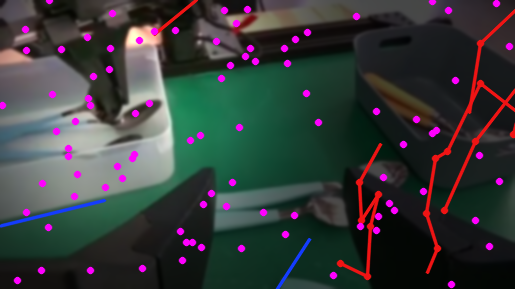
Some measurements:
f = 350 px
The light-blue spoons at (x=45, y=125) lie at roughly 15.9 inches from the camera.
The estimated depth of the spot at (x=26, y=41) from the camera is 10.1 inches.
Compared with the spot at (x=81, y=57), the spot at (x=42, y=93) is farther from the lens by 5.6 inches.
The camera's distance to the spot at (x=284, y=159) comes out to 14.7 inches.
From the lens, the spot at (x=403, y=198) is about 3.3 inches away.
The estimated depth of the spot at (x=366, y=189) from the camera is 3.6 inches.
